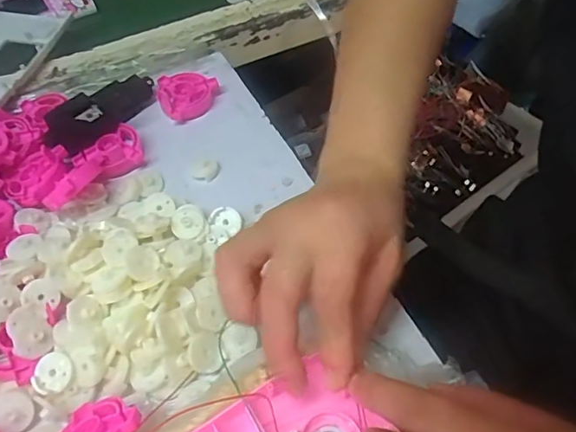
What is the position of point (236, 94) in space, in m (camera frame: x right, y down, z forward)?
(-0.048, -0.114, 0.465)

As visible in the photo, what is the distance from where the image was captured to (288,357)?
0.826 ft

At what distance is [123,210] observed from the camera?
0.376 m

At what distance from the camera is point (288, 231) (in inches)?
10.28

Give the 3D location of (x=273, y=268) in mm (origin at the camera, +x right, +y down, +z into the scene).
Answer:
(-8, 26, 257)

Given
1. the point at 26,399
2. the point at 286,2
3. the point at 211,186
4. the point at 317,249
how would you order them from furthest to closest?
the point at 286,2
the point at 211,186
the point at 26,399
the point at 317,249

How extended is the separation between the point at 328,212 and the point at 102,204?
20.8 cm

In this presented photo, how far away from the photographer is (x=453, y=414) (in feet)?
0.681

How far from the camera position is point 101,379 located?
0.301m

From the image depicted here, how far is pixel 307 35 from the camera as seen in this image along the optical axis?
544mm

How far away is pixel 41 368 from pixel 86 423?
50 mm

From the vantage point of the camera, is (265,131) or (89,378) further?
(265,131)

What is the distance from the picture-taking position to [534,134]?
2.548 ft

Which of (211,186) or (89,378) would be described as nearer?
(89,378)

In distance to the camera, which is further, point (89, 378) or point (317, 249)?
point (89, 378)

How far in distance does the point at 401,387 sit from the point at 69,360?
0.631 ft

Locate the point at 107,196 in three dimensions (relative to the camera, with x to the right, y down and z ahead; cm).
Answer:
(-14.1, -1.5, 39.2)

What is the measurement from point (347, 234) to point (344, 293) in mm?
29

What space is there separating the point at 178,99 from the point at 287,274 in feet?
0.804

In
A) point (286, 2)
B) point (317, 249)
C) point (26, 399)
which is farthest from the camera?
point (286, 2)

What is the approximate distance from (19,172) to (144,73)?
14.4cm

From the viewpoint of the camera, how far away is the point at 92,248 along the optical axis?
13.41 inches

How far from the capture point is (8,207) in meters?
0.377
